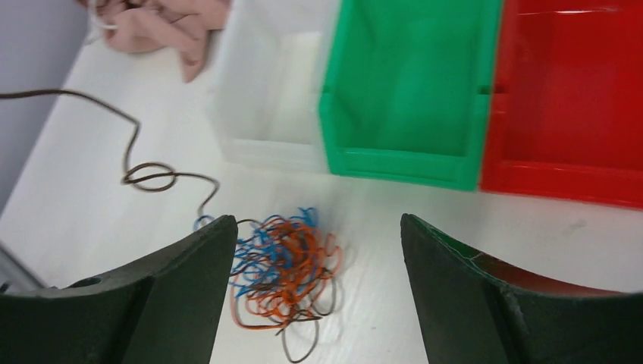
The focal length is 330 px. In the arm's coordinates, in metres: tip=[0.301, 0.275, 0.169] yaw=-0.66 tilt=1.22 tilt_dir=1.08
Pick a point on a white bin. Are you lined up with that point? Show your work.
White bin: pixel (264, 92)
Spot straight below the gripper: (390, 250)
Offset right in the image ≈ -0.128 m
Offset up in the image ≈ 0.178 m
Image right, in the arm's axes = (cos(yaw), sin(yaw)) = (cos(-0.66), sin(-0.66)) = (0.790, -0.613)
Image up, in the arm's axes = (-sin(yaw), cos(yaw)) = (0.613, 0.790)
Move = offset right × image right + offset up × image up = -0.128 × (0.790, -0.613) + 0.178 × (0.613, 0.790) = (0.008, 0.219) m
New position = tip + move = (0.301, 0.275) + (0.008, 0.219) = (0.309, 0.494) m
Length of the move = √(0.008² + 0.219²) = 0.219 m
Lined up (within 0.02 m)? 0.219 ≥ 0.02, so no
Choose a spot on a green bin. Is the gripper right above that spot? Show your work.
Green bin: pixel (405, 98)
Spot straight below the gripper: (390, 250)
Offset right in the image ≈ 0.024 m
Offset up in the image ≈ 0.140 m
Image right, in the arm's axes = (cos(yaw), sin(yaw)) = (cos(-0.66), sin(-0.66)) = (0.790, -0.613)
Image up, in the arm's axes = (-sin(yaw), cos(yaw)) = (0.613, 0.790)
Move = offset right × image right + offset up × image up = 0.024 × (0.790, -0.613) + 0.140 × (0.613, 0.790) = (0.105, 0.096) m
New position = tip + move = (0.301, 0.275) + (0.105, 0.096) = (0.406, 0.371) m
Length of the move = √(0.105² + 0.096²) = 0.142 m
Lined up (within 0.02 m)? 0.142 ≥ 0.02, so no
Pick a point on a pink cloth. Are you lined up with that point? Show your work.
Pink cloth: pixel (170, 23)
Spot straight below the gripper: (390, 250)
Offset right in the image ≈ -0.255 m
Offset up in the image ≈ 0.293 m
Image right, in the arm's axes = (cos(yaw), sin(yaw)) = (cos(-0.66), sin(-0.66)) = (0.790, -0.613)
Image up, in the arm's axes = (-sin(yaw), cos(yaw)) = (0.613, 0.790)
Move = offset right × image right + offset up × image up = -0.255 × (0.790, -0.613) + 0.293 × (0.613, 0.790) = (-0.022, 0.388) m
New position = tip + move = (0.301, 0.275) + (-0.022, 0.388) = (0.279, 0.663) m
Length of the move = √((-0.022)² + 0.388²) = 0.389 m
Lined up (within 0.02 m)? 0.389 ≥ 0.02, so no
